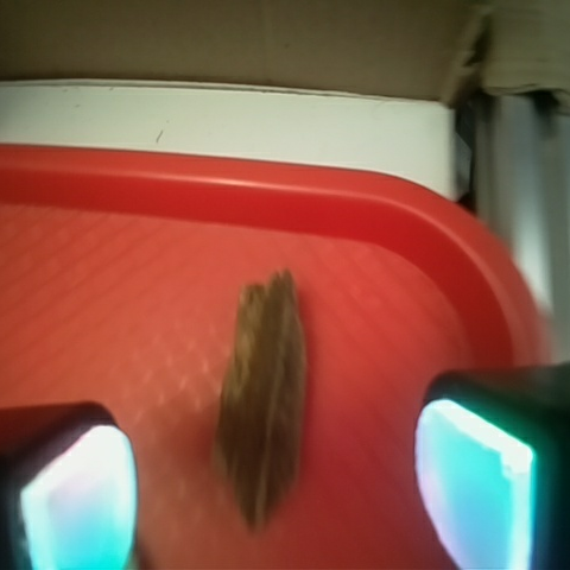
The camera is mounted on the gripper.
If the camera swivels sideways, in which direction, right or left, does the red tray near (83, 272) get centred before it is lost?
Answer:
left
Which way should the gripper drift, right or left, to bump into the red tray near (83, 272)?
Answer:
left
